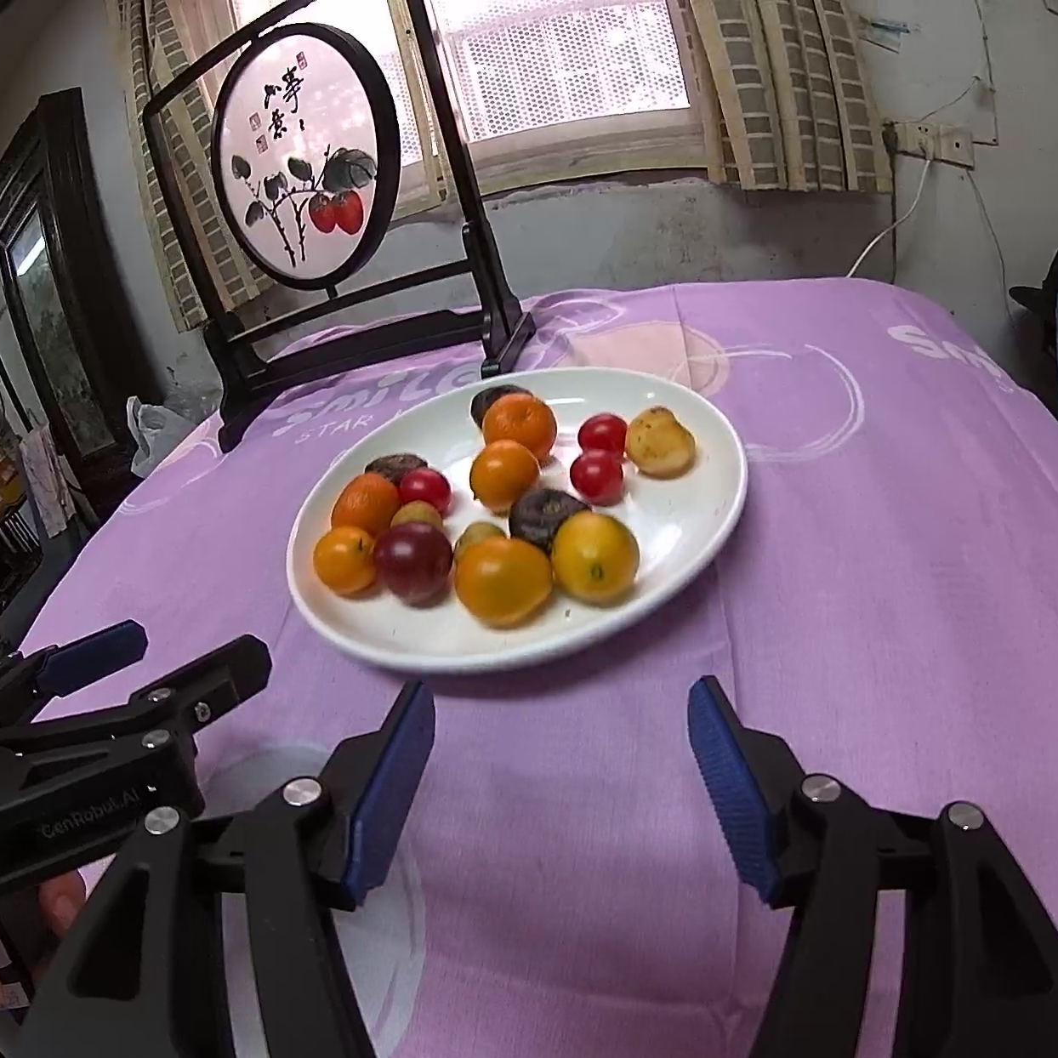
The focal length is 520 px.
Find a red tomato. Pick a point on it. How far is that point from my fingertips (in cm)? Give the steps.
Where the fingertips would meet: at (569, 700), depth ≈ 12.9 cm
Red tomato: at (597, 474), depth ≈ 27.0 cm
Forward = object depth - fingertip depth = 27.0 - 12.9 = 14.1 cm
Right of the fingertips ≈ 1.5 cm
Down from the fingertips ≈ -7.9 cm
Total distance = √(forward² + right² + down²) = √(14.1² + 1.5² + (-7.9)²) = 16.2 cm
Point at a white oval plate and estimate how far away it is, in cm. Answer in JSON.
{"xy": [682, 520], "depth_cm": 26.0}
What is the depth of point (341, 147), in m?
0.316
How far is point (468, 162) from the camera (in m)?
0.350
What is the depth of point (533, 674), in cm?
21.7
